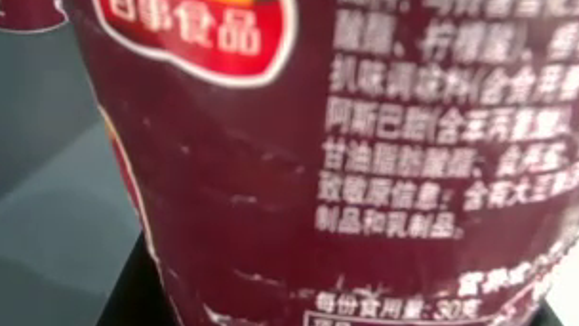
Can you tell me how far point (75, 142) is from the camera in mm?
312

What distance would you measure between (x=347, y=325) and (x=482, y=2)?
3.0cm

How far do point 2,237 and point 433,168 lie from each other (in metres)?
0.264

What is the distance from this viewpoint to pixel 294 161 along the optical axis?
0.145ft

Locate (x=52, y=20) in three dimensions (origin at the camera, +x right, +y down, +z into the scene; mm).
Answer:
(-136, -82, 356)

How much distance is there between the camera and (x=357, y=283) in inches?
2.00

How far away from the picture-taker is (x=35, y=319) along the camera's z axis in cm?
24.7

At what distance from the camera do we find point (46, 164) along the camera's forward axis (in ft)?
0.978

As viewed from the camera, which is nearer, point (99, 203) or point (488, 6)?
point (488, 6)

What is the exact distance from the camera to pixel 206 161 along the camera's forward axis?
0.047m

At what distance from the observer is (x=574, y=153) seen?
4.5 cm

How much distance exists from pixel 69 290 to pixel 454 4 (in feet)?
0.830

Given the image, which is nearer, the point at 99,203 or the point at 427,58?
the point at 427,58

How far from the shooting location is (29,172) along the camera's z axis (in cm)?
29.3

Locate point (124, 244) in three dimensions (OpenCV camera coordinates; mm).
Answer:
(-74, 37, 280)

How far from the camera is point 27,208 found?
0.279 metres

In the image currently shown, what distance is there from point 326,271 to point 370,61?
0.062ft

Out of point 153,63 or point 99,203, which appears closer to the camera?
point 153,63

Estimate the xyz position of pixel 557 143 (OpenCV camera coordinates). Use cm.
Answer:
(1.8, -0.1, 4.4)
